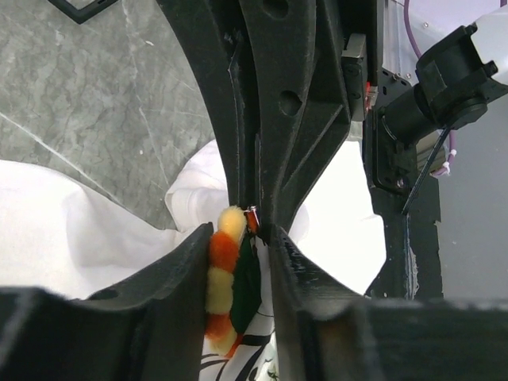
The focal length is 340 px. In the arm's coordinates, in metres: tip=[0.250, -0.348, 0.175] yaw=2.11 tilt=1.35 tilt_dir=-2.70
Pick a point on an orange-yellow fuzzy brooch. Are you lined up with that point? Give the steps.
Orange-yellow fuzzy brooch: pixel (225, 274)
Going straight down, the gripper lands at: (242, 232)
Offset right in the image ~ -0.010 m
Offset up in the image ~ -0.021 m
Image right, in the arm's axes = (cos(yaw), sin(yaw)) = (cos(2.11), sin(2.11)) = (-0.513, 0.858)
Image up, in the arm's axes = (-sin(yaw), cos(yaw)) = (-0.858, -0.513)
Move = offset right * image right + offset up * image up = -0.010 * (-0.513, 0.858) + (-0.021) * (-0.858, -0.513) = (0.023, 0.002) m
Target = tip + move = (0.250, -0.348) + (0.023, 0.002) = (0.273, -0.346) m
Length of the move = sqrt(0.023**2 + 0.002**2) = 0.023 m
Lined up (within 0.02 m)? 0.023 >= 0.02, so no
